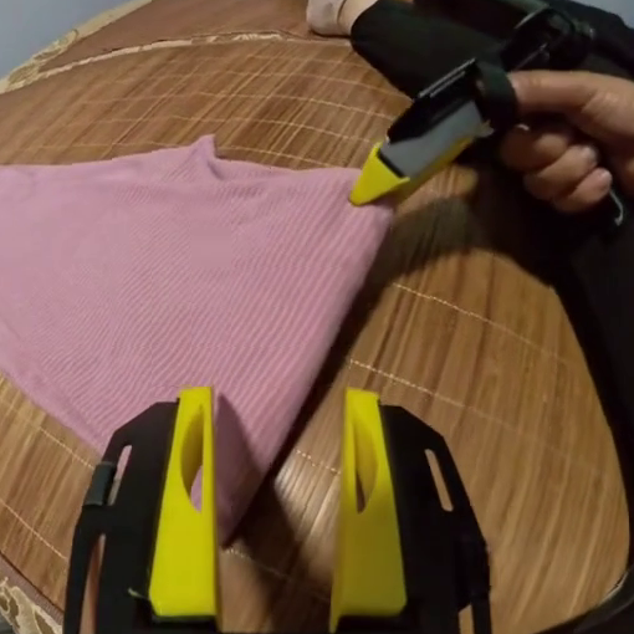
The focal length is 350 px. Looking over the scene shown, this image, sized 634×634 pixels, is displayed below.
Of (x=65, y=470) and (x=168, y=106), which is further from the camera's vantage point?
(x=168, y=106)

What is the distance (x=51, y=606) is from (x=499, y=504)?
1.108ft

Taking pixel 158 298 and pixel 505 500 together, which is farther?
pixel 158 298

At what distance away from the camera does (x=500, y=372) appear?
0.806 feet

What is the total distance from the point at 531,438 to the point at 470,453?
0.054m

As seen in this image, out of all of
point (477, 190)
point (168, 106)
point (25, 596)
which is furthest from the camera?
point (168, 106)

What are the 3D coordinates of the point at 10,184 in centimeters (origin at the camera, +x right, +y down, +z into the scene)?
(-41.6, -21.6, 36.8)

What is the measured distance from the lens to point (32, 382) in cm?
23.4

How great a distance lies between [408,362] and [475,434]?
7.0cm

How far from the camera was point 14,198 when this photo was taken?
35.1 centimetres

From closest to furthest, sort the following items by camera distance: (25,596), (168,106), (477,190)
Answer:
1. (25,596)
2. (477,190)
3. (168,106)

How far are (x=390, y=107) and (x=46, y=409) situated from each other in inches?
20.01

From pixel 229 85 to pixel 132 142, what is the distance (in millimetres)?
169

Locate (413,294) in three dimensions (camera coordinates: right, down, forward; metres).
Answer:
(0.076, -0.020, 0.277)

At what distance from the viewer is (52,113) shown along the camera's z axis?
0.531 metres

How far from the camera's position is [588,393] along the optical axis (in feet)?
0.797

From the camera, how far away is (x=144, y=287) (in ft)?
0.829

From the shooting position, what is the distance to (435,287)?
0.280m

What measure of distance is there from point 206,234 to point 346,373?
151 millimetres

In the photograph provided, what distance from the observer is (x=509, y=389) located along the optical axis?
0.240 metres

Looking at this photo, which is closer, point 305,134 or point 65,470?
point 65,470

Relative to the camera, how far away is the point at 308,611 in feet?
0.537

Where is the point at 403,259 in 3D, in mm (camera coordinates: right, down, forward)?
(72, -50, 295)
